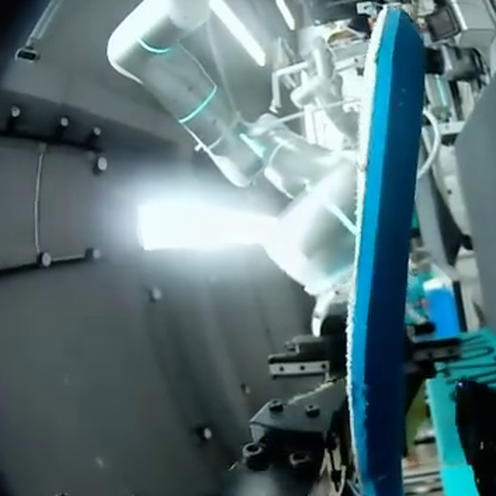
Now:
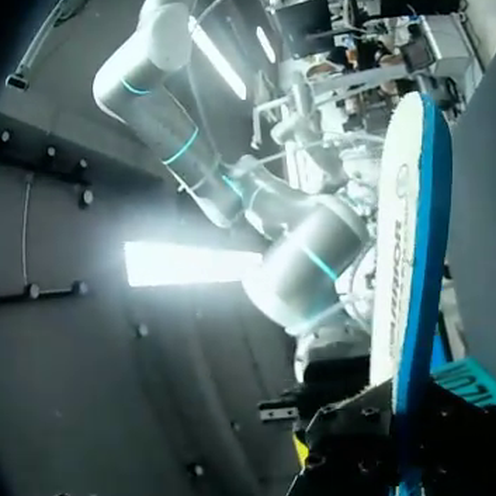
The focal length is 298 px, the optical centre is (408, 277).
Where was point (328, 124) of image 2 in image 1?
[348, 90]
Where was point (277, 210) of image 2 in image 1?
[298, 166]
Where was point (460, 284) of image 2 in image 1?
[481, 255]
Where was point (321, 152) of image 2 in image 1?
[341, 116]
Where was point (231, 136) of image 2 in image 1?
[249, 100]
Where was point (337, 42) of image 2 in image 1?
[360, 10]
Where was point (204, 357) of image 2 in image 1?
[216, 321]
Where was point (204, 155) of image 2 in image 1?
[222, 113]
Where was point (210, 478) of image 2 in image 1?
[217, 442]
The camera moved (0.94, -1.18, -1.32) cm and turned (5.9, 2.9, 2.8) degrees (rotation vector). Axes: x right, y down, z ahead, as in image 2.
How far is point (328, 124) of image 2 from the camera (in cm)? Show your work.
Same point in image 1: (348, 90)
Lens distortion: too large to triangulate
Depth ≈ 385.1 cm
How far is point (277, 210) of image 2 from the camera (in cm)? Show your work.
Same point in image 1: (298, 166)
Lens distortion: too large to triangulate
Depth ≈ 42.4 cm
